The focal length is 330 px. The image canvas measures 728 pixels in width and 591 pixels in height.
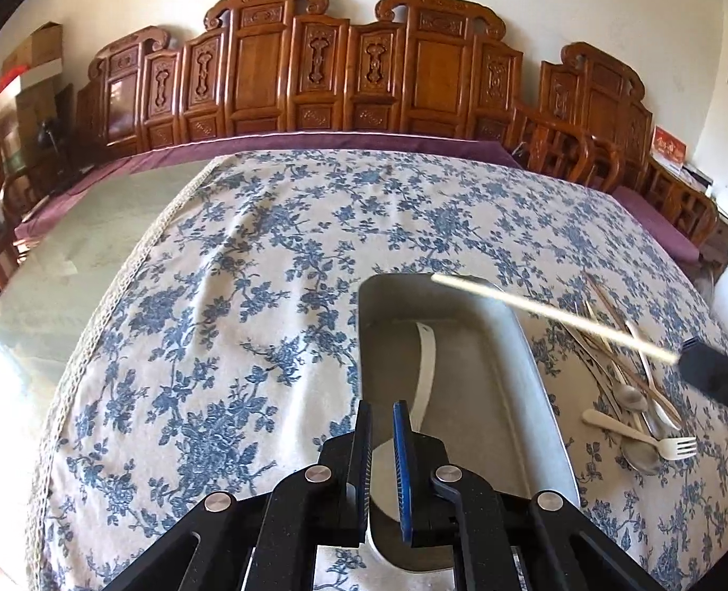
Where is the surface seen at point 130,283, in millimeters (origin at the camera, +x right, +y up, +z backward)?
(-283, 22, -322)

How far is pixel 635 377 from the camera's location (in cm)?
24.8

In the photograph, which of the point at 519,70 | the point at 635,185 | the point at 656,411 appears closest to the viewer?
the point at 656,411

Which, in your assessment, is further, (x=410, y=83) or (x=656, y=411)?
(x=410, y=83)

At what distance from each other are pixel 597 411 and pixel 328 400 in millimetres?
239

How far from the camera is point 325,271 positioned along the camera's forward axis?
33.9 centimetres

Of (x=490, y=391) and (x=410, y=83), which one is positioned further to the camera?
(x=410, y=83)

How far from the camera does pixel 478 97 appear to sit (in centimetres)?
108.0

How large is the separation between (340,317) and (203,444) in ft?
0.52

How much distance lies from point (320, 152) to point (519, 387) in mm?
583

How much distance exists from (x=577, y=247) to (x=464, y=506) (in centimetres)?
49.4

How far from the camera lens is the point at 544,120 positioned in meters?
0.86

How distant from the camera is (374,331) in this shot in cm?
27.8

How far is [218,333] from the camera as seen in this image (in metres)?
0.27

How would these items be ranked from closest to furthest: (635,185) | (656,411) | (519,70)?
(656,411) < (519,70) < (635,185)

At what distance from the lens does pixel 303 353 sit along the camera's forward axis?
26.0cm

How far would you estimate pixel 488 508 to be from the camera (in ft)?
0.20

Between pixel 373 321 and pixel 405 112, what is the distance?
3.745 feet

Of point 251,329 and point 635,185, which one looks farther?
point 635,185

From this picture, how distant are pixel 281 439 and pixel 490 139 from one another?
1351 millimetres

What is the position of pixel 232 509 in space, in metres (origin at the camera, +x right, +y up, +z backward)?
(-0.033, -0.050, -0.061)

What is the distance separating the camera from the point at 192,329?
0.27 metres

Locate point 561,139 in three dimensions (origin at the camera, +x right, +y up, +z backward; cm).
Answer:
(59.5, 50.4, -78.9)
